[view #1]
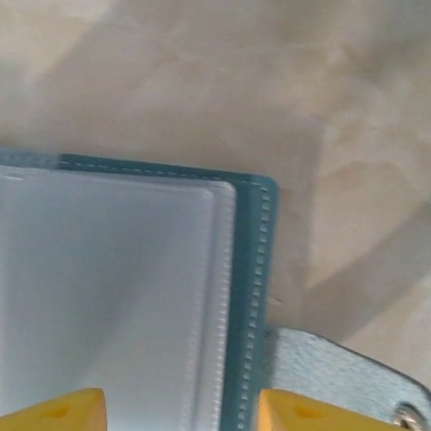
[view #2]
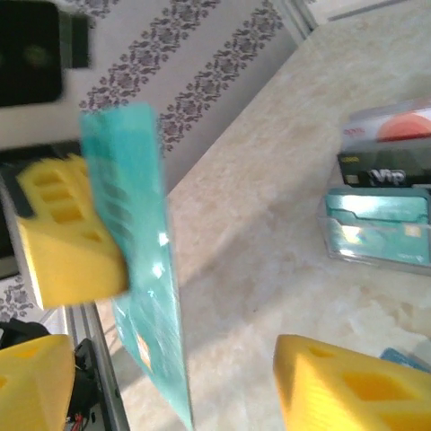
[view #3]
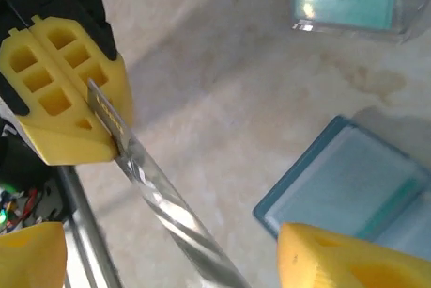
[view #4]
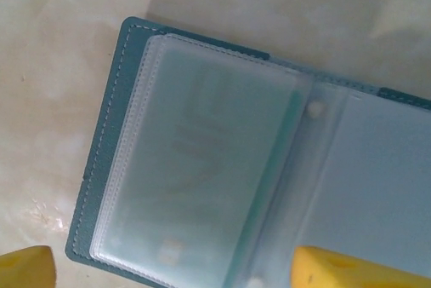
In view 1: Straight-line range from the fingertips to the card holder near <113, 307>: 1.6 in.
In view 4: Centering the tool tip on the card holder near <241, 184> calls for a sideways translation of 1.0 in to the right.
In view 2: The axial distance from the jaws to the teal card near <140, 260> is 0.6 in.
